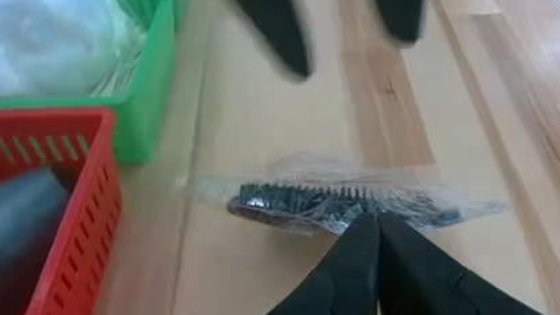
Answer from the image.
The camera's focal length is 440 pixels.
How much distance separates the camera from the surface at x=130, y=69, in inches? ~10 in.
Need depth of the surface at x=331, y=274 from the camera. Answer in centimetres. ~7 cm.
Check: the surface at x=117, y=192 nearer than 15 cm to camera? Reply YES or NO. NO.
